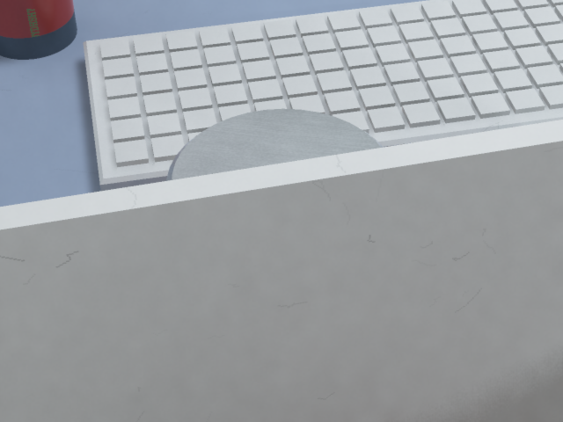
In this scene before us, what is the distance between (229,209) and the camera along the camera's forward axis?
25.2 centimetres

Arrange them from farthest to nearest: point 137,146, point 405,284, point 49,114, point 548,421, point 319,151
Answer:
point 49,114 → point 137,146 → point 319,151 → point 548,421 → point 405,284

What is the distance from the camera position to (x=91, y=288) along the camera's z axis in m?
0.258

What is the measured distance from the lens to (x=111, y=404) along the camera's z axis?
28.5 centimetres

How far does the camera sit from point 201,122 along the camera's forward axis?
602 mm

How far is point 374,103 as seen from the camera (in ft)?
2.009

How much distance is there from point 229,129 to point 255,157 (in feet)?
0.058

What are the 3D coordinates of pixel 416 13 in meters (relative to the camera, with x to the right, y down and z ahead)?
(0.079, -0.115, 0.678)

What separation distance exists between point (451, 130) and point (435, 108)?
2.0 centimetres

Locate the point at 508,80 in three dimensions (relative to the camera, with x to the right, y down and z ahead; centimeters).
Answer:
(12.2, -7.1, 62.6)

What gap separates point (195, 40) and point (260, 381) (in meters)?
0.397

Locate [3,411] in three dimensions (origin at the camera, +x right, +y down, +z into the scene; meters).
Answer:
(-0.067, 0.048, 0.278)

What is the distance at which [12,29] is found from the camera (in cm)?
66.5

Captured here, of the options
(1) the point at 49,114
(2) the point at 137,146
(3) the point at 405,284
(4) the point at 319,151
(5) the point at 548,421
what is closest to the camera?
(3) the point at 405,284

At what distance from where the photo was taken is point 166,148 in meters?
0.587

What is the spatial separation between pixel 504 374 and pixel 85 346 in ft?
0.377

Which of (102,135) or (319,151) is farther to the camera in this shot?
(102,135)

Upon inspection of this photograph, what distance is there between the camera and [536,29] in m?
0.665

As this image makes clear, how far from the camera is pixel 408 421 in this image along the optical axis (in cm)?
31.7

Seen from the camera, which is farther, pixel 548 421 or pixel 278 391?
pixel 548 421

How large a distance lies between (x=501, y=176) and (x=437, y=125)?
13.47 inches

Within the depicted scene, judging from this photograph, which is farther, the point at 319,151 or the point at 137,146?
the point at 137,146

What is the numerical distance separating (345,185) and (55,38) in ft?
1.500
